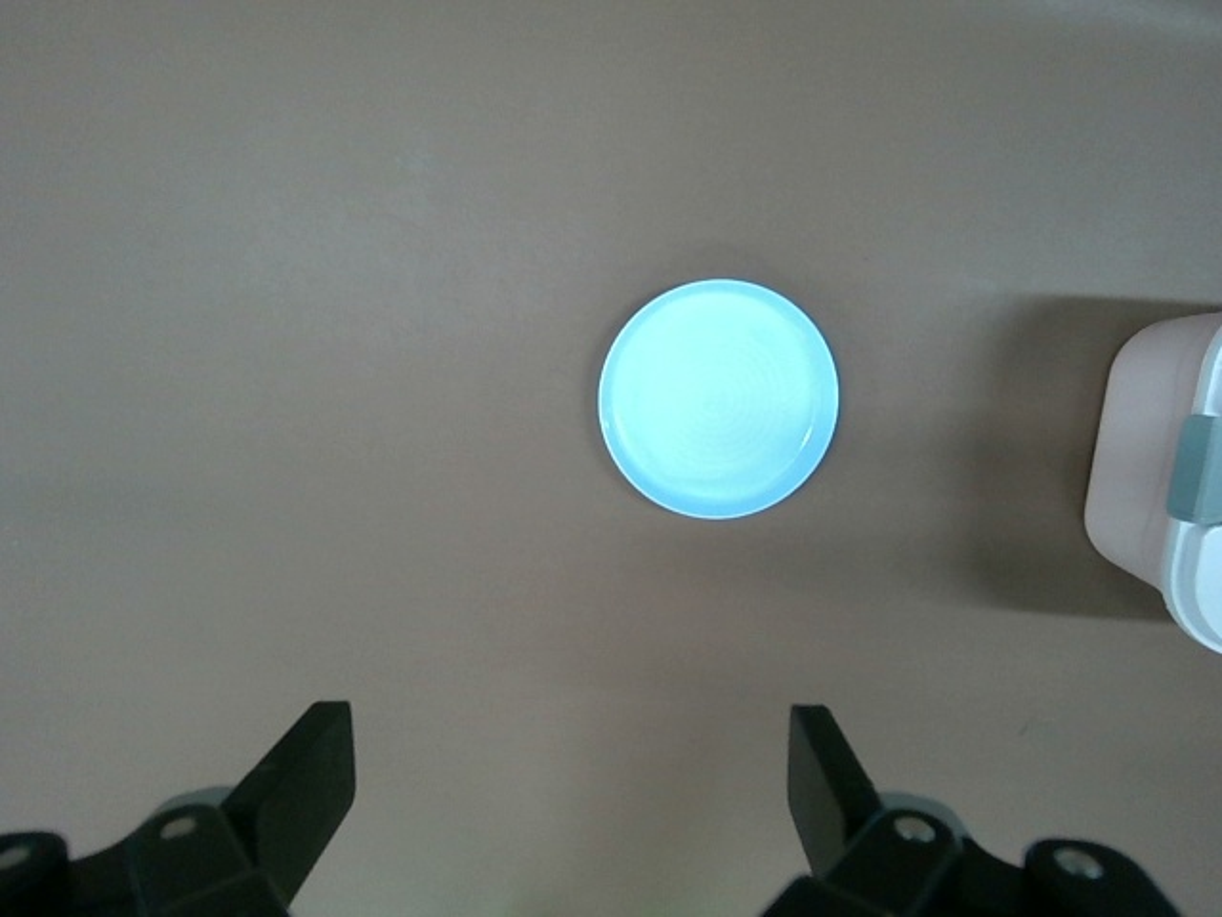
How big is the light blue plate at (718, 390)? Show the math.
Real size ~ 18.7 cm
Edges: (717, 279), (717, 518)
Apparent size = 518 - 279 = 239 px
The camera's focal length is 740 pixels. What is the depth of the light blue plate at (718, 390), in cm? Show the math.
Distance = focal length * real size / apparent size = 740 * 18.7 / 239 = 57.9 cm
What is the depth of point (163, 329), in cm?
59.7
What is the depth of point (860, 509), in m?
0.606
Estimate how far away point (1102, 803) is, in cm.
64.2
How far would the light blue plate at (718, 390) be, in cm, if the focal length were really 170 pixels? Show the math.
Distance = focal length * real size / apparent size = 170 * 18.7 / 239 = 13.3 cm
